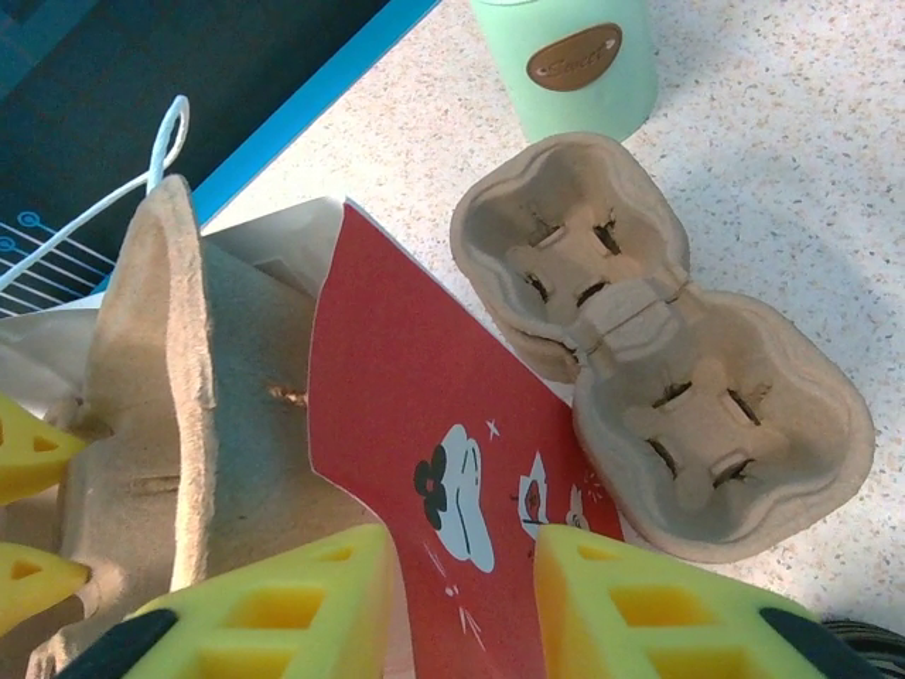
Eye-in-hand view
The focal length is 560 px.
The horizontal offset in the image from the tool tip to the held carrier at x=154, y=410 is 0.090 meters left.
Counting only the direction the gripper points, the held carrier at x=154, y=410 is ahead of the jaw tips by 0.068 meters.
